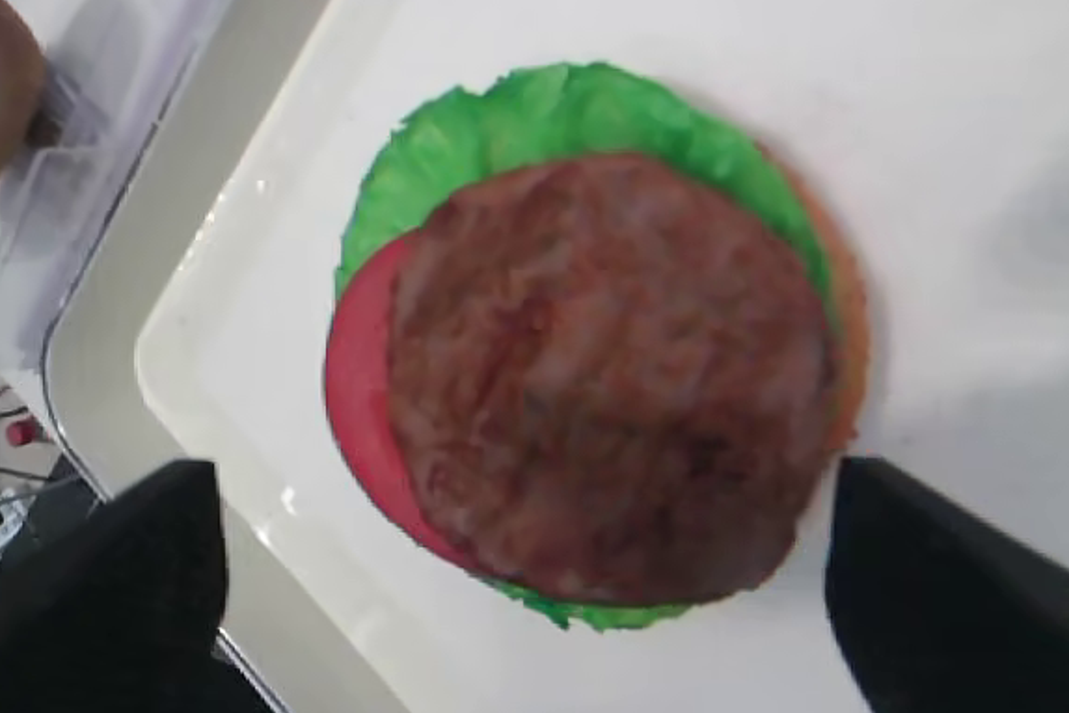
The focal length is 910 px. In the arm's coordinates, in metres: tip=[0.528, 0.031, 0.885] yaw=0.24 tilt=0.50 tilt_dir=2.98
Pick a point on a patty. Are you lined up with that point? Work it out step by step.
Patty: pixel (619, 371)
Where the gripper would land: (712, 371)
Gap right in the image: about 0.002 m
Gap up in the image: about 0.014 m
Image right, in the arm's axes = (cos(yaw), sin(yaw)) = (cos(0.24), sin(0.24)) = (0.971, 0.238)
Image up, in the arm's axes = (-sin(yaw), cos(yaw)) = (-0.238, 0.971)
Move = gap right * image right + gap up * image up = 0.002 * (0.971, 0.238) + 0.014 * (-0.238, 0.971) = (-0.001, 0.014) m
Target = tip + move = (0.528, 0.031) + (-0.001, 0.014) = (0.527, 0.045) m
Distance to move = sqrt((-0.001)^2 + 0.014^2) = 0.014 m
Lined up (within 0.02 m)? 0.014 < 0.02, so yes
